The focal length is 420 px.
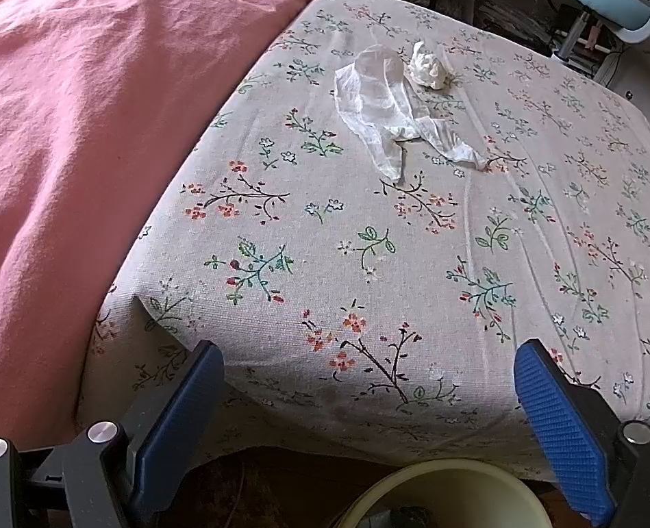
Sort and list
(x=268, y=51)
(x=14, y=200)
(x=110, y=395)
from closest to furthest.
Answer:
(x=14, y=200) < (x=110, y=395) < (x=268, y=51)

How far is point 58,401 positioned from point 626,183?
491 millimetres

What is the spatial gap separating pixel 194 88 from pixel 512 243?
24.1cm

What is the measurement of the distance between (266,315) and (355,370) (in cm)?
4.8

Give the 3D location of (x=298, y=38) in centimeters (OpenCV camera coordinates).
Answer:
(-2.8, -20.8, 35.2)

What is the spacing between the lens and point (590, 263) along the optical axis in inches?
10.24

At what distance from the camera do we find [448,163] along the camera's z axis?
0.948ft

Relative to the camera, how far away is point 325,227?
22.9 cm

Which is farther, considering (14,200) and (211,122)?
(211,122)

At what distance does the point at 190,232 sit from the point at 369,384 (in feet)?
0.377

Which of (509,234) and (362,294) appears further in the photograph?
(509,234)

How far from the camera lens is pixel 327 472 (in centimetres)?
44.5

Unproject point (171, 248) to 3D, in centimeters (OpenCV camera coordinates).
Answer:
(-7.6, -0.7, 19.9)

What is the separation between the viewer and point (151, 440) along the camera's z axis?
7.4 centimetres

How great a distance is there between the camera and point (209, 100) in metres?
0.274

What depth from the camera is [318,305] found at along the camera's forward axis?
0.653 ft

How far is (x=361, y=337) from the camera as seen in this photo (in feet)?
0.636

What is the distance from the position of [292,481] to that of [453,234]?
344mm

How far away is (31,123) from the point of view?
0.200m

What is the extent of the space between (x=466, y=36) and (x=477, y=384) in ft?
1.417

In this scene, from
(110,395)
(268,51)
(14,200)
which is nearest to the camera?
(14,200)

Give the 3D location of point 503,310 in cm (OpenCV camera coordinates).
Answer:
(9.9, 2.7, 22.1)

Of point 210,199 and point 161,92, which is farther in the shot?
point 161,92
